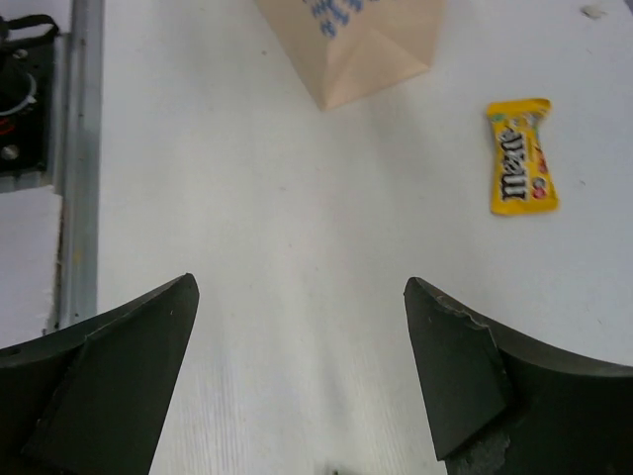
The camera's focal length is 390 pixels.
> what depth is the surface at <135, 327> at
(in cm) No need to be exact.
10 centimetres
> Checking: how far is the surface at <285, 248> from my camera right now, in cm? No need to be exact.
40 centimetres
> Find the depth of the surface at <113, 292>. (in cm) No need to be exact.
39 centimetres
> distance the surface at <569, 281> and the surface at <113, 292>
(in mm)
459 millimetres
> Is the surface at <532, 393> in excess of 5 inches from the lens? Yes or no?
no
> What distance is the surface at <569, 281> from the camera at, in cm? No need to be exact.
38 centimetres
